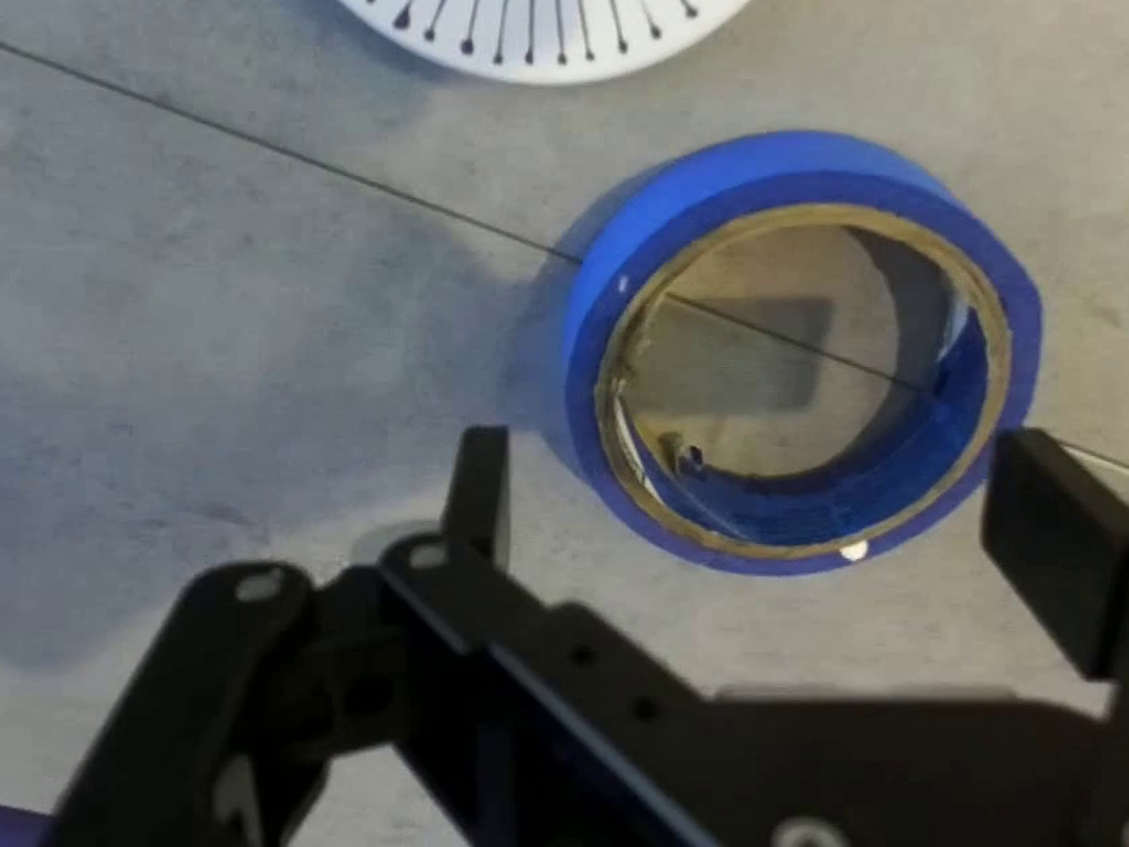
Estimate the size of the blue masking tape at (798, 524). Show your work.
Actual size ≈ 9.3 cm
Edge pixels: (624, 522), (951, 195)
Size in pixels = sqrt((951 - 624)^2 + (522 - 195)^2) = 462 px
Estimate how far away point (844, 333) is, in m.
0.22
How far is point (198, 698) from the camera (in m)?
0.09
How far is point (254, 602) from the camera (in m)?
0.11
